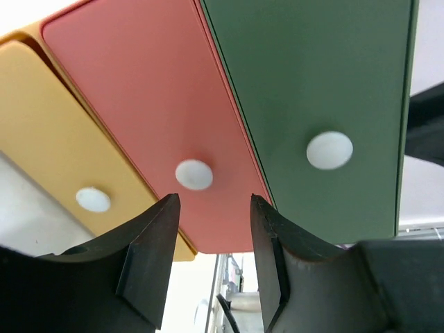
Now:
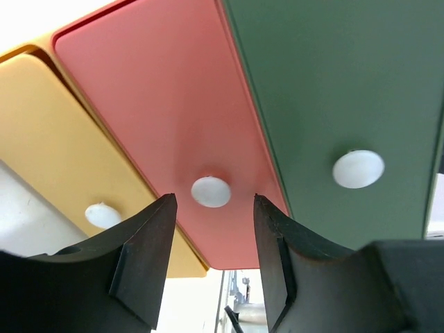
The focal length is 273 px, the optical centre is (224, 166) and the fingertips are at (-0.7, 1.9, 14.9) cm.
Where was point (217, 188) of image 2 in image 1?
[200, 170]
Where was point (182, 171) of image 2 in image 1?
[167, 156]
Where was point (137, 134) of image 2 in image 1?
[124, 122]
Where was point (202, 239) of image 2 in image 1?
[189, 223]
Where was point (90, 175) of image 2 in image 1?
[80, 160]
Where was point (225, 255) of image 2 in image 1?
[212, 239]
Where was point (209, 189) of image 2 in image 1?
[192, 172]
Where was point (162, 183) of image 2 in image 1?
[151, 170]
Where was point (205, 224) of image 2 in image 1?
[190, 207]
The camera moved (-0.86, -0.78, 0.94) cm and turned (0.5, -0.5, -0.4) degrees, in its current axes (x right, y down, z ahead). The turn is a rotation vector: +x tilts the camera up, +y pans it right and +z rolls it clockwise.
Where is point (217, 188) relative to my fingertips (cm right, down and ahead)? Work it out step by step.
Same point in image 1: (200, 170)
Lens distortion: small
Corrected for the turn = (200, 170) rotated by (-0.5, 0.5, 0.4) degrees = (202, 172)
Shift in y = 172 - 188 = -16 px
Pixels from centre = 172 - 166 = 6 px
Depth = (focal length * move down - pixels from centre * move ahead) / shift = (273 * (-0.78) - 6 * 0.94) / (-16) = (-212.94 - 5.64) / (-16) = -218.58 / (-16) = 13.7 cm
Right of the camera = (x - centre x) * depth / focal length = (217 - 224) * 13.7 / 273 = -0.4 cm
Down from the camera = (y - centre y) * depth / focal length = (188 - 166) * 13.7 / 273 = 1.1 cm
From the fingertips = (right, down, depth) - fingertips = (-0.4, 1.1, 13.7) - (-0.7, 1.9, 14.9) = (0.3, -0.8, -1.2) cm
Between the fingers? maybe
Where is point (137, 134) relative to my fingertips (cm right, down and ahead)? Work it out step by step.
Same point in image 1: (124, 122)
Lens distortion: small, but the shift is too small to rely on once the turn is undone
Depth by eye: about 13.1 cm
Right of the camera = (x - centre x) * depth / focal length = (137 - 224) * 13.1 / 273 = -4.2 cm
Down from the camera = (y - centre y) * depth / focal length = (134 - 166) * 13.1 / 273 = -1.5 cm
From the fingertips = (right, down, depth) - fingertips = (-4.2, -1.5, 13.1) - (-0.7, 1.9, 14.9) = (-3.5, -3.4, -1.8) cm
Between the fingers? no
